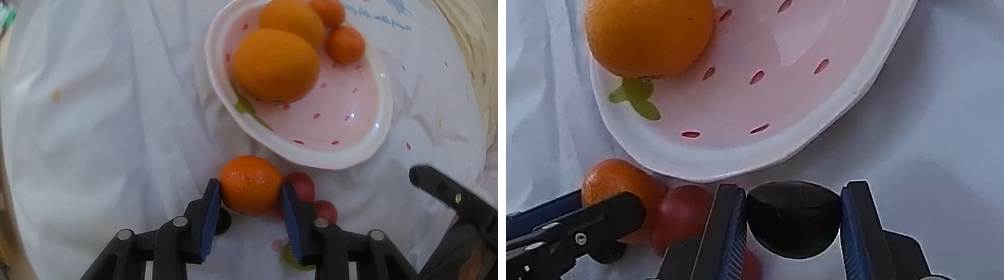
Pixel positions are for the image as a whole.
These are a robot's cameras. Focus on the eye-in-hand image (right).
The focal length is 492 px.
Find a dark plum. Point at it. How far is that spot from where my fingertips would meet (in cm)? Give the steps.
Where the fingertips would meet: at (797, 208), depth ≈ 12.9 cm
Dark plum: at (795, 218), depth ≈ 12.2 cm
Ahead = object depth − fingertip depth = 12.2 − 12.9 = -0.7 cm
Right of the fingertips ≈ -0.1 cm
Down from the fingertips ≈ 0.0 cm
Distance = √(ahead² + right² + down²) = √((-0.7)² + (-0.1)² + 0.0²) = 0.7 cm
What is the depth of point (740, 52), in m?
0.241
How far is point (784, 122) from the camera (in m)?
0.199
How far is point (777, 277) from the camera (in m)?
0.192
